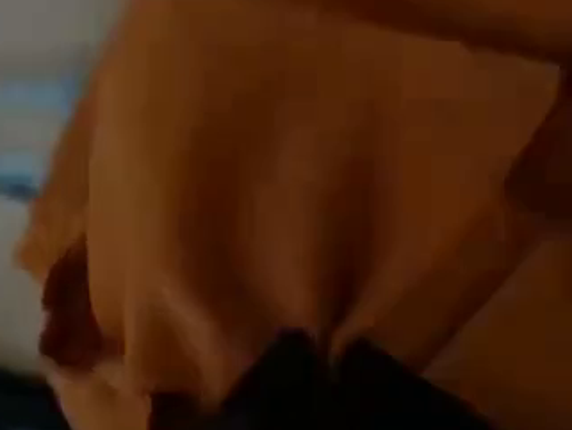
Please give distance of the point at <82, 65> from the point at <97, 16>. In millimetres, please. Answer in JSON.
=> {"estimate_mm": 15}
Camera distance of the point at <27, 168> in millimetres? Answer in JSON.
=> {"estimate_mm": 189}
The point at <29, 289> — depth in millimetres? Answer in JSON.
=> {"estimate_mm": 214}
Estimate the camera's range to the point at <82, 65>. In millimetres, please. Answer in JSON.
=> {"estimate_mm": 169}
What depth would a depth sensor at the camera report for the point at <36, 20> in millimetres? Answer in JSON.
=> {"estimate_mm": 165}
The point at <13, 20> is how far from the camera in millimetres? Answer in JSON.
=> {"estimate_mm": 167}
Work out how far the point at <22, 109> is from the camera's viewpoint. In millimetres, please. Answer in JSON.
=> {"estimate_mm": 180}
Quick one: depth of the point at <97, 16> in millimetres? Answer in JSON.
=> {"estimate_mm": 162}
